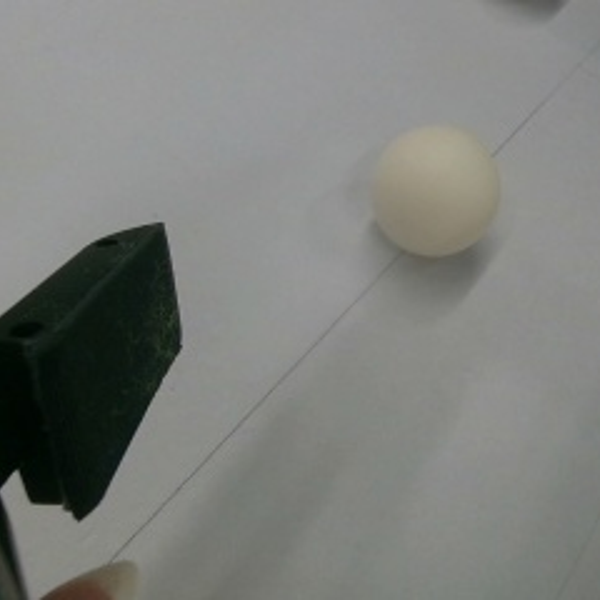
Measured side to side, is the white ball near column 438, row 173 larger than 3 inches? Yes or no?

no

